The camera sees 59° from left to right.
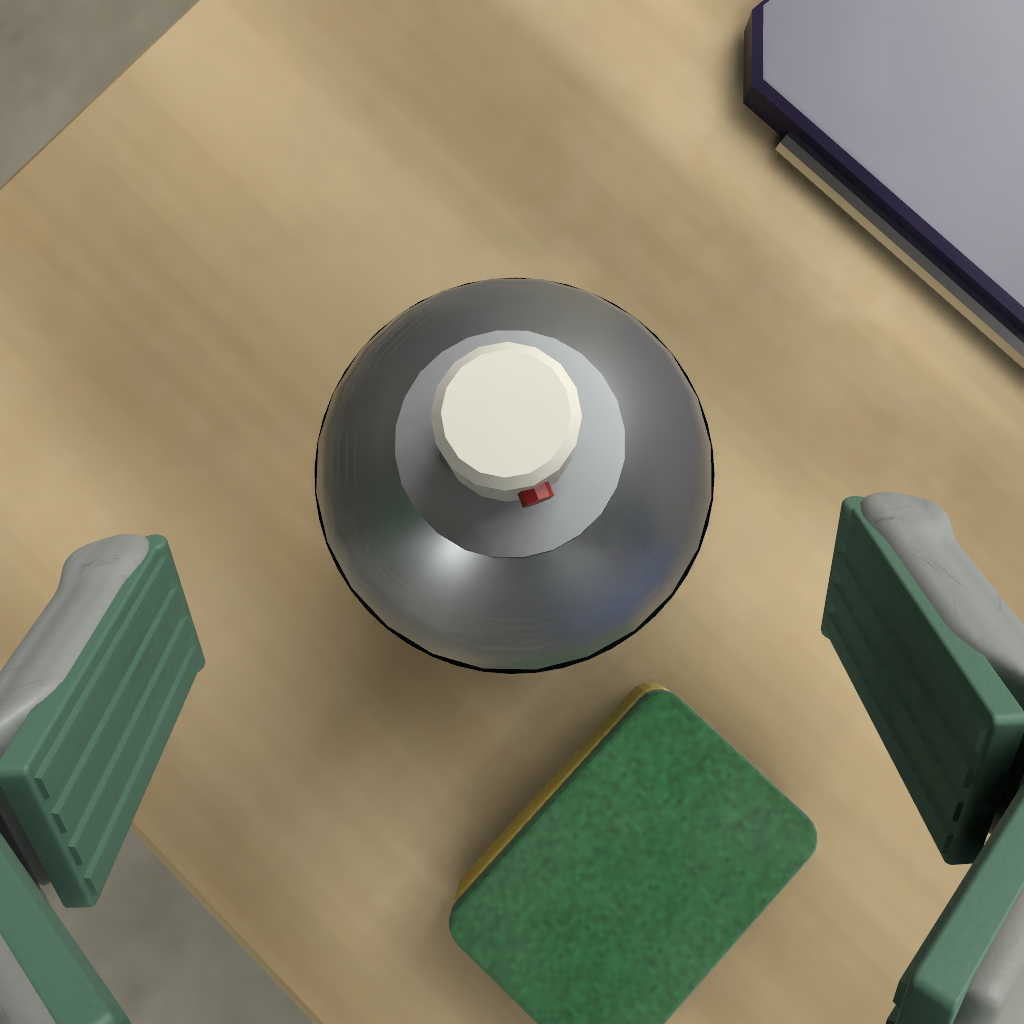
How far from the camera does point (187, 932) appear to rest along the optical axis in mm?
1158

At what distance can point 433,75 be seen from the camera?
0.316 metres

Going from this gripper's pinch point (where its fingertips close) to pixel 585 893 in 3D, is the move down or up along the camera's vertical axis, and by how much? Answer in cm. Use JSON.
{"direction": "down", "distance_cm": 9.8}

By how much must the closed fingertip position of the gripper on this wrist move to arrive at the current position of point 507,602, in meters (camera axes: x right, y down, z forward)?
(0.000, 0.003, -0.005)

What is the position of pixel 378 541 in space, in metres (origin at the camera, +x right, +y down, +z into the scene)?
(-0.020, 0.004, 0.134)

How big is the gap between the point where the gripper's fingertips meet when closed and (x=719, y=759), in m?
0.150

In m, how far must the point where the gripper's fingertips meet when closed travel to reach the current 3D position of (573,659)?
0.020

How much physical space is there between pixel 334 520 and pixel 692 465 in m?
0.056

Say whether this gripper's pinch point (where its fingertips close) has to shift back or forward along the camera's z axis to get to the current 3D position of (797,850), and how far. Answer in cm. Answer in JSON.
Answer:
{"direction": "forward", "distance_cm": 12.0}

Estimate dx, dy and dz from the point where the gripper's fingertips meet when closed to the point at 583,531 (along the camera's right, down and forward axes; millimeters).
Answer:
(11, -7, -9)

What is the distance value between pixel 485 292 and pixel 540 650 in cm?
5.6

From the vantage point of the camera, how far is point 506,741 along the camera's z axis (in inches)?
11.50

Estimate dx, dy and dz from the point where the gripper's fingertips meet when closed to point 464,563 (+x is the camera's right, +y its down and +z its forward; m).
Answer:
(-0.006, -0.003, -0.007)

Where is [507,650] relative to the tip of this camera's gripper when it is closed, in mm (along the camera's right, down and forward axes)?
(0, 11, 3)

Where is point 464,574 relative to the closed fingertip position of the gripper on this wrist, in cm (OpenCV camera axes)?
(-0.6, -0.1, -0.6)

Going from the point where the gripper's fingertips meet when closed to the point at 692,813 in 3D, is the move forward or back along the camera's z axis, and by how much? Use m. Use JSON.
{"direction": "forward", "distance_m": 0.122}

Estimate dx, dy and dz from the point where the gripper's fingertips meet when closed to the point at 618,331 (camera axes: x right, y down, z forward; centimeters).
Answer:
(1.7, -3.8, 0.1)

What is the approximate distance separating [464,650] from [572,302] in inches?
2.22

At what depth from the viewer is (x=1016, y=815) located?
3.22 inches

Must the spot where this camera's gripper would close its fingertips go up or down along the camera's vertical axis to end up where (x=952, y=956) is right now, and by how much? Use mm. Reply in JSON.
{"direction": "down", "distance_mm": 25}
